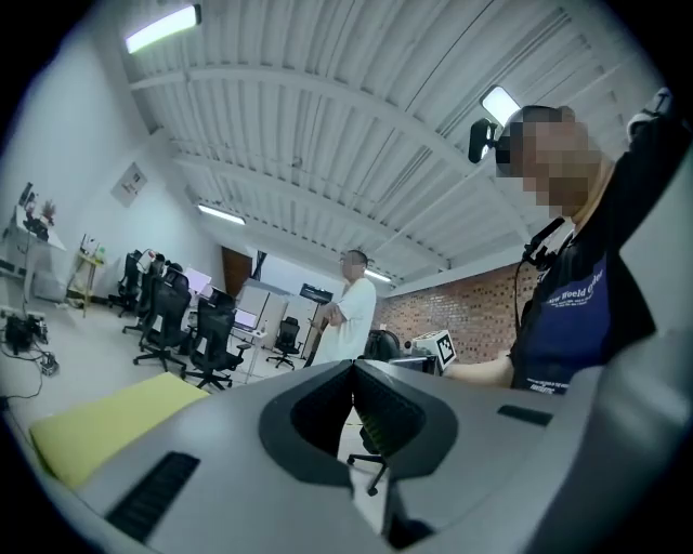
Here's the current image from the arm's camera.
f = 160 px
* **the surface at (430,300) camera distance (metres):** 3.0
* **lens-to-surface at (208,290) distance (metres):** 2.4
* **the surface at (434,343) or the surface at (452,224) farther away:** surface at (452,224)
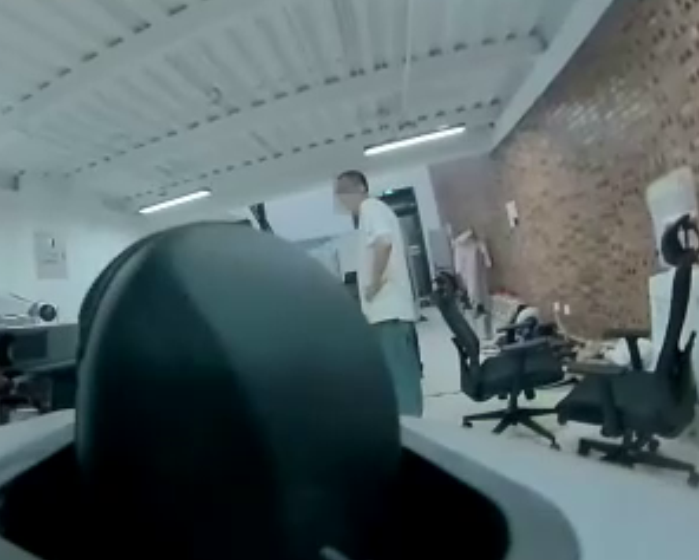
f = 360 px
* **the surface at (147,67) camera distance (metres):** 2.1
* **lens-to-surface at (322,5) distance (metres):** 2.0
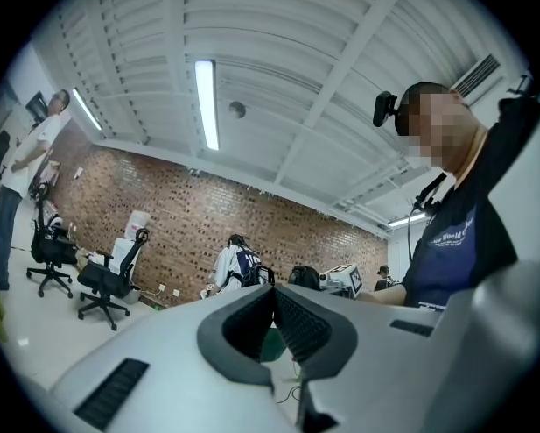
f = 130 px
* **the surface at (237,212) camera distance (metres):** 2.2
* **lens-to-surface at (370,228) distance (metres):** 2.8
